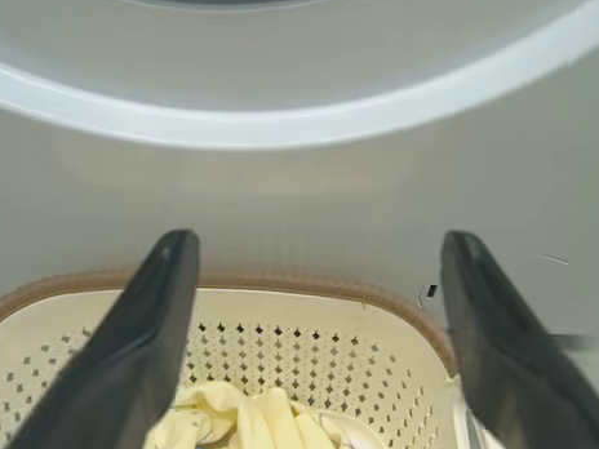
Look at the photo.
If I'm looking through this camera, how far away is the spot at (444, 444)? Around 35.7 cm.
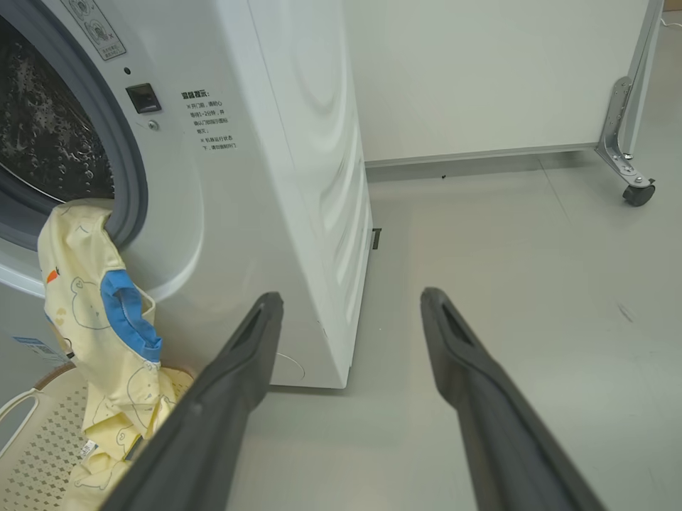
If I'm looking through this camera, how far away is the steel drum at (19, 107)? Around 45.6 cm.
